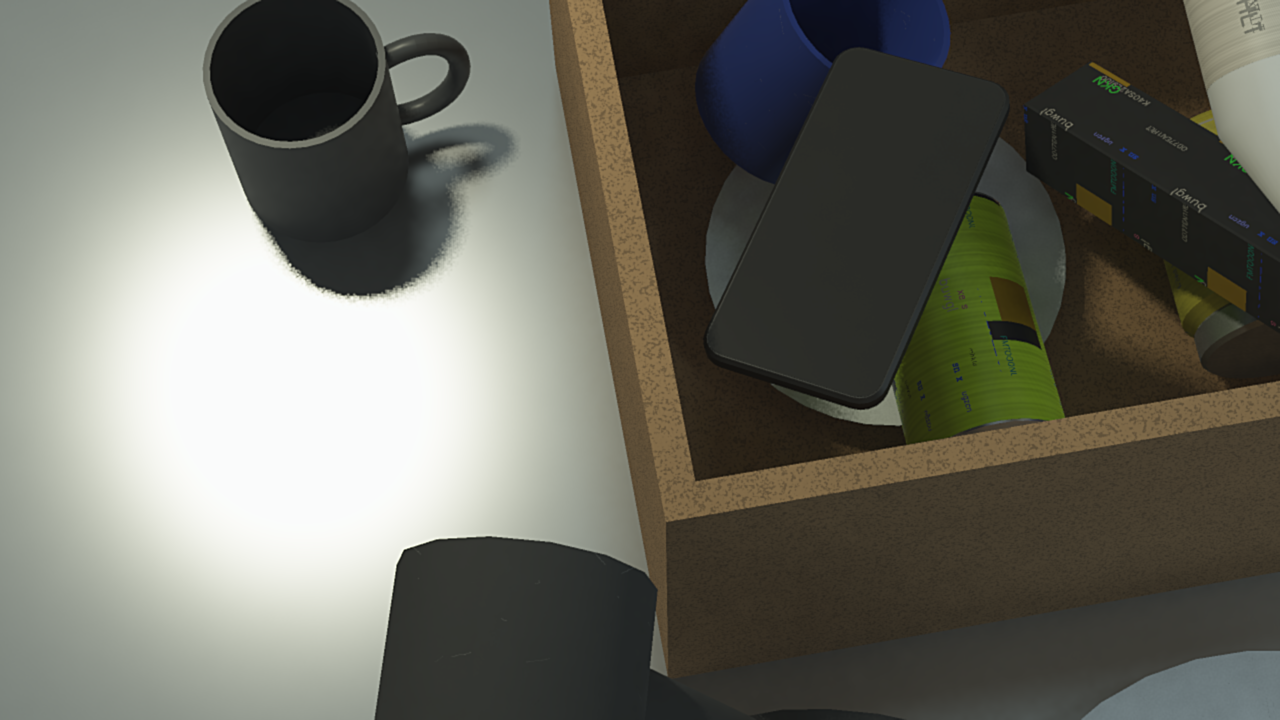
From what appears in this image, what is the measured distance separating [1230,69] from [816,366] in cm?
20.2

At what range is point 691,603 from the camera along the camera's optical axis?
3.056 ft

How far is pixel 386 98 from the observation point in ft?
3.439

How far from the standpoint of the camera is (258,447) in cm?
107.7

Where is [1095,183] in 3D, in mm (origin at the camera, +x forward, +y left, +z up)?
(1031, -194, 75)

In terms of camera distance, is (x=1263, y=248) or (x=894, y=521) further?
(x=1263, y=248)

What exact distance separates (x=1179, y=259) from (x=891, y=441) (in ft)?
0.494

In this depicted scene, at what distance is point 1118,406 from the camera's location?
107.5 cm

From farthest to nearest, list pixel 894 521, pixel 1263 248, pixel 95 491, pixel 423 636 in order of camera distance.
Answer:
pixel 95 491
pixel 1263 248
pixel 894 521
pixel 423 636

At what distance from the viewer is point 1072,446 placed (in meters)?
0.839

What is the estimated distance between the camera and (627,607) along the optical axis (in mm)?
735

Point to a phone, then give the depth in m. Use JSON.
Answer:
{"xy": [857, 228], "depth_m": 0.922}

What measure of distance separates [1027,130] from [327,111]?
325 mm

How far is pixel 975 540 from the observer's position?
3.017 feet

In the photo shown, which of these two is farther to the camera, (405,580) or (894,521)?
(894,521)

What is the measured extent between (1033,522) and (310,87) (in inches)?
16.47

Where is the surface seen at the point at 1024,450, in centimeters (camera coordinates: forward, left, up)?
(83.9, -13.3, -3.1)

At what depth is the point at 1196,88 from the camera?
1132 millimetres
